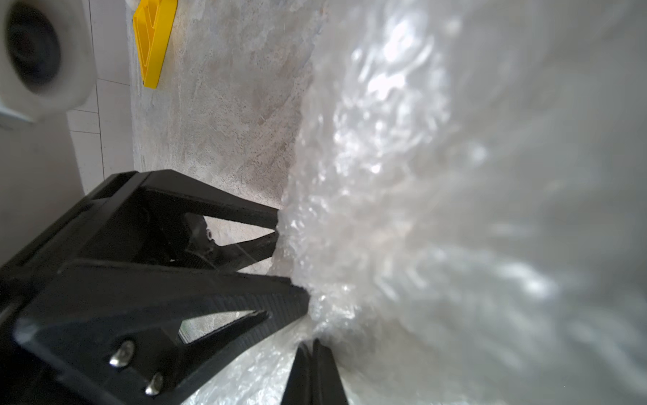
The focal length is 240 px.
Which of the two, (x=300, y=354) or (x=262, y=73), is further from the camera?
(x=262, y=73)

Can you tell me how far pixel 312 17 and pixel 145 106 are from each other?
0.39 m

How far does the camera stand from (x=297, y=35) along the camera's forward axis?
169 mm

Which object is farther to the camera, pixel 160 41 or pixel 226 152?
pixel 160 41

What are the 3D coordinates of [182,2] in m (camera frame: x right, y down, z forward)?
(-0.164, -0.216, 0.281)

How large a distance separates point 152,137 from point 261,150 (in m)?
0.31

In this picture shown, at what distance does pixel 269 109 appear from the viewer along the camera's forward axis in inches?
7.69

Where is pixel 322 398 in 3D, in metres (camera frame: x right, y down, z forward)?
(0.000, 0.049, 0.064)

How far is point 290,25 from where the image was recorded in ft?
0.57

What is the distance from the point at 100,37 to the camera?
476 mm

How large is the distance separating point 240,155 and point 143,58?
0.27 meters

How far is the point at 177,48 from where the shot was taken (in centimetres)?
30.2

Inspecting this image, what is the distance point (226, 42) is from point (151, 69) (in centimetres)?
19.4

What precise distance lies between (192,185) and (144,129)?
413 mm

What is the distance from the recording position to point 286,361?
11.0 centimetres

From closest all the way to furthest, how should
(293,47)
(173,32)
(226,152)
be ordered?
(293,47), (226,152), (173,32)

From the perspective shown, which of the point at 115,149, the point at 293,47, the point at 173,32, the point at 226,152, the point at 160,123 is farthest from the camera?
the point at 115,149

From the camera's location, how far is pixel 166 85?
33.9 cm

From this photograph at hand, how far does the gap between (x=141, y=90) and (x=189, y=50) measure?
217mm

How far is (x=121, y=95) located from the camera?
1.703 feet

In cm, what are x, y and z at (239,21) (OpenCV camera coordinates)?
(-7.3, -14.5, 21.1)

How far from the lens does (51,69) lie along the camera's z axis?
7.8 centimetres

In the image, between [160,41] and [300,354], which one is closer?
[300,354]
